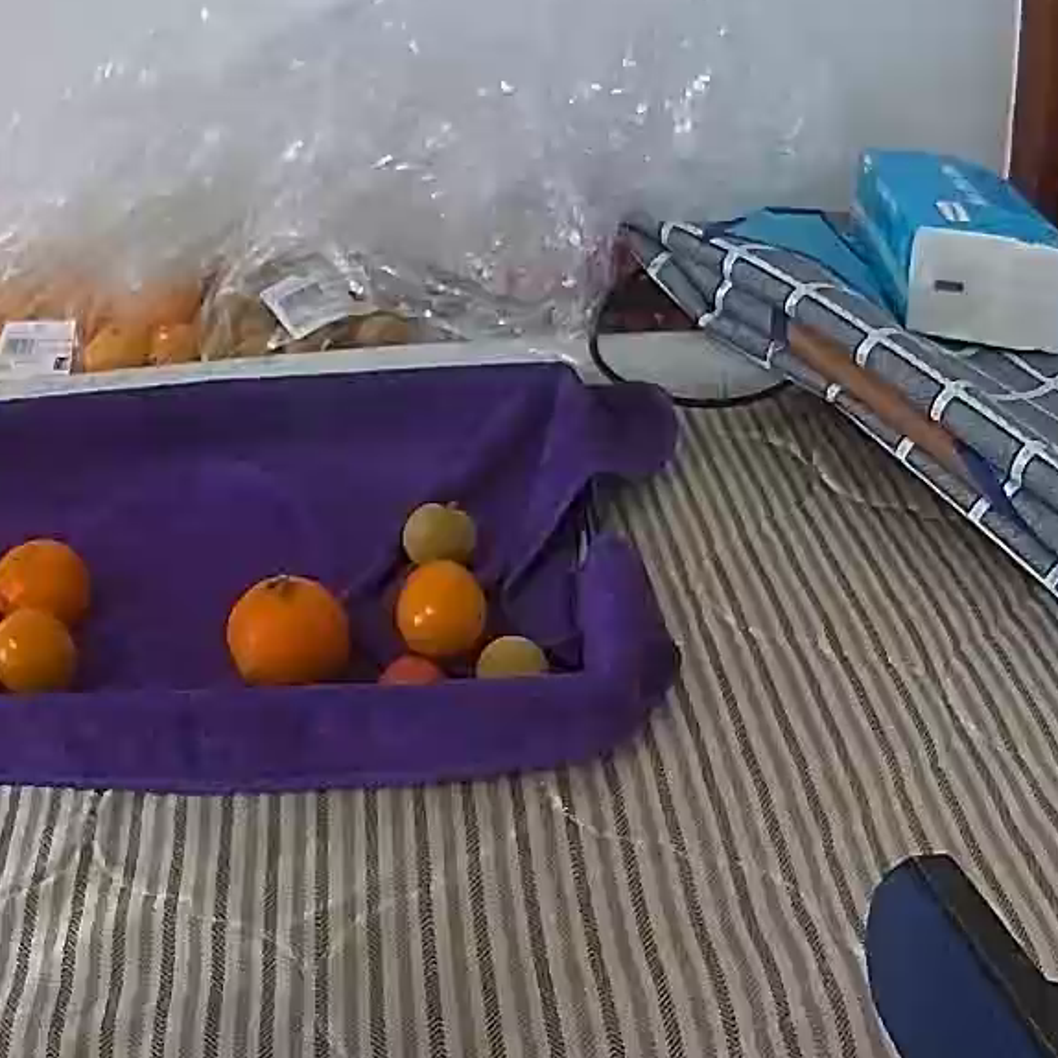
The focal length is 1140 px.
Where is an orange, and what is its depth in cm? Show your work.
Location: (290, 627)
Edges: (227, 630), (349, 630)
Apparent span = 349 − 227 = 122 px
Physical span ≈ 4.2 cm
Depth = focal length × physical span / apparent span = 1140 × 4.2 / 122 = 39.2 cm
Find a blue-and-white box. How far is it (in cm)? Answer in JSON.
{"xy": [964, 253], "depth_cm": 48.0}
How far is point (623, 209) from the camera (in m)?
0.531
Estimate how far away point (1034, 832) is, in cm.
32.2
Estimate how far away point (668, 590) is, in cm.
43.5
